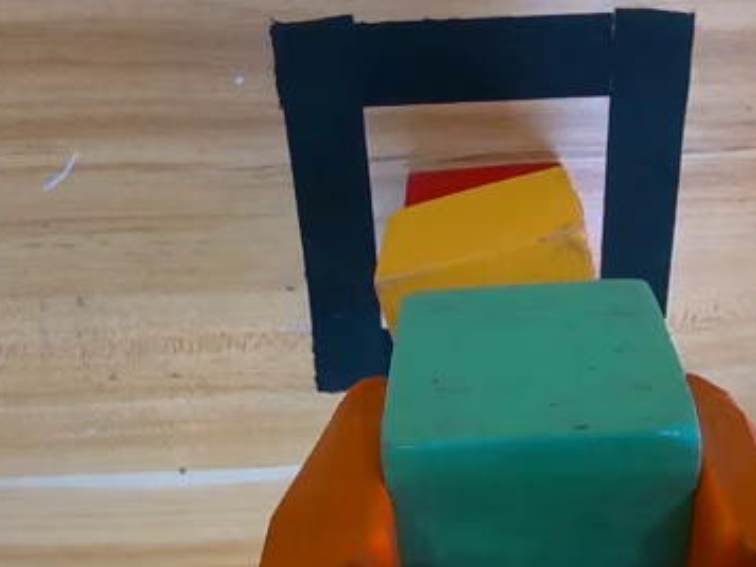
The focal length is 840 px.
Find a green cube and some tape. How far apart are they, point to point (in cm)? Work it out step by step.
Green cube: pixel (536, 427), depth: about 10.3 cm
Tape: pixel (483, 54), depth: about 20.5 cm
Difference across the image: about 8.4 cm
Depth difference = 20.5 - 10.3 = 10.2 cm
Total distance = sqrt(difference across the image^2 + depth difference^2) = sqrt(8.4^2 + 10.2^2) = 13.2 cm
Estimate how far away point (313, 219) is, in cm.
22.3
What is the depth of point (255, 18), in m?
0.199
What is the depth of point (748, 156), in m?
0.220
